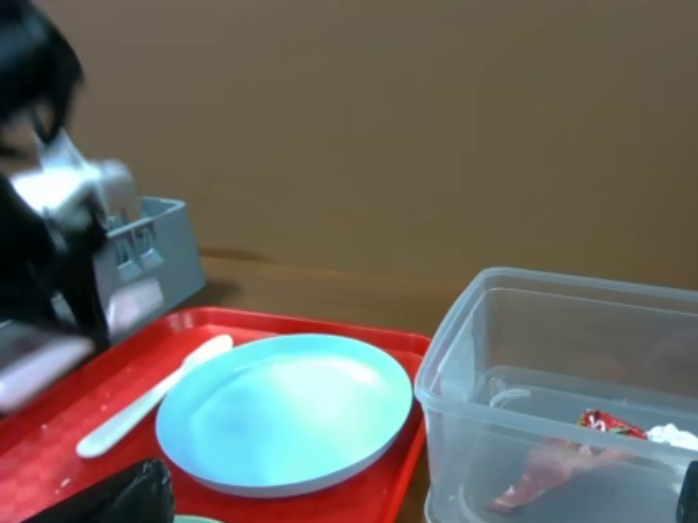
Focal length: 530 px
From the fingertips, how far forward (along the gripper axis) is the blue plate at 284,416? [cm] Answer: 25.0cm.
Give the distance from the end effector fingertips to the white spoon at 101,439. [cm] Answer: 36.5cm.
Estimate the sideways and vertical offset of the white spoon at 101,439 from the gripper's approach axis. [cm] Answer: Left: 23.0cm, down: 17.8cm.
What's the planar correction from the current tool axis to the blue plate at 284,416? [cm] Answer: Left: 10.8cm, down: 17.9cm.
